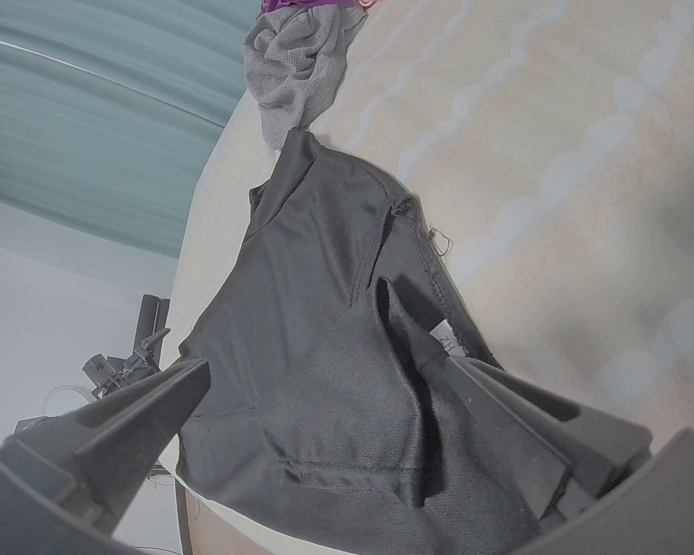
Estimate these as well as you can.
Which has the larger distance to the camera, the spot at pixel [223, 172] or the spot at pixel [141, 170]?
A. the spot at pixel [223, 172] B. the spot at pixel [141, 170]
B
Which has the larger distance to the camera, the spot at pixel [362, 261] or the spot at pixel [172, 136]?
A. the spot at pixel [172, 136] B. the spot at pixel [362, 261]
A
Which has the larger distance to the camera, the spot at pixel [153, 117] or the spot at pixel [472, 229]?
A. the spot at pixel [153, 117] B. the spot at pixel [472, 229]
A
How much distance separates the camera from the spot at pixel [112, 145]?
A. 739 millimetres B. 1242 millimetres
B
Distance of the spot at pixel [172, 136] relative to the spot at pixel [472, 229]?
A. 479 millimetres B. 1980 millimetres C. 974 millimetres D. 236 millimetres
B
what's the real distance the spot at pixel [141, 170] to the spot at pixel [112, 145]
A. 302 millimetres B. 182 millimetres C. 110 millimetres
A
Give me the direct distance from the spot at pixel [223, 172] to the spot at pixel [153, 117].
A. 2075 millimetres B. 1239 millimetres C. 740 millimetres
B
